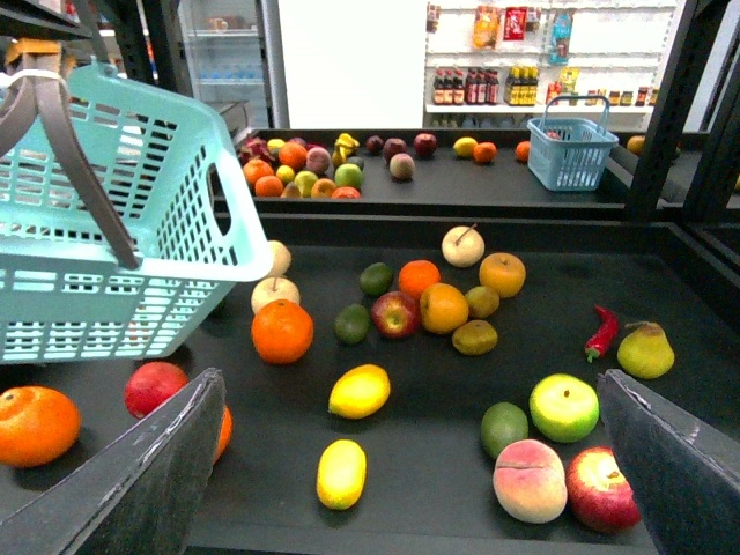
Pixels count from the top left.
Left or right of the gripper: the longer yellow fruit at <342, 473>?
Left for the longer yellow fruit at <342, 473>.
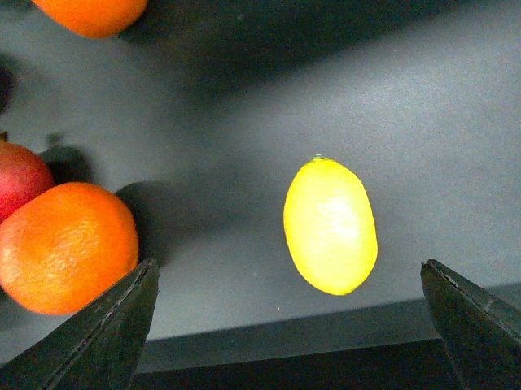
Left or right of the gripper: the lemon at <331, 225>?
Right for the lemon at <331, 225>.
